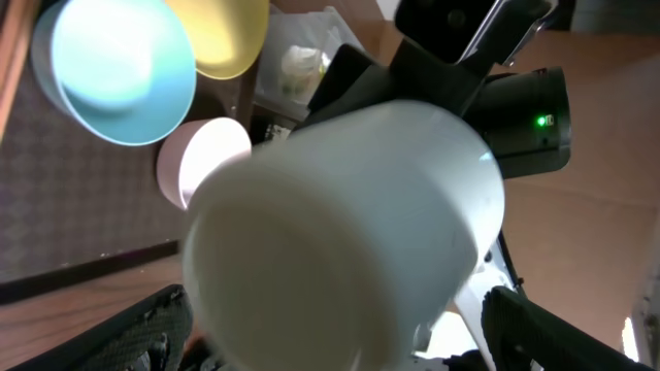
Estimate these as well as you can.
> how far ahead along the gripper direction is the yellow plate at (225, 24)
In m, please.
0.366m.
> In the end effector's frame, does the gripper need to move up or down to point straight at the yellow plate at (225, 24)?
Up.
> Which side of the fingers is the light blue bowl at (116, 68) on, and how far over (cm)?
18.7cm to the left.
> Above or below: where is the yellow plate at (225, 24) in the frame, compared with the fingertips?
Above.
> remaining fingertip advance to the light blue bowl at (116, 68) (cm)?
23.1cm.
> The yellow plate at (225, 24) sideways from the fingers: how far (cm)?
12.7cm to the left.
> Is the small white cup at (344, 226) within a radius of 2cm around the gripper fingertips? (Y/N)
N.
